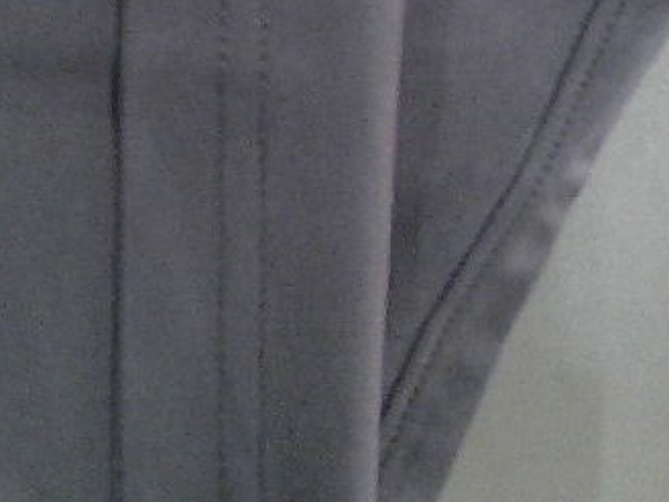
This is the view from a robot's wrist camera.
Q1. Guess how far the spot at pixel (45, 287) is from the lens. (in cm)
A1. 13.6 cm.

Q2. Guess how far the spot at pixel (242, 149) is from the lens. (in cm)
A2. 13.7 cm.

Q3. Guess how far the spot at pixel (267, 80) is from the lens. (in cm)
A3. 13.6 cm.

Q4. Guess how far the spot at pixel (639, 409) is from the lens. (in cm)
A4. 16.5 cm.

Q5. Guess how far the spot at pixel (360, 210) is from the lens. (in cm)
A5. 14.0 cm.

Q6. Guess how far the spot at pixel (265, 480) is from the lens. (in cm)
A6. 14.5 cm.

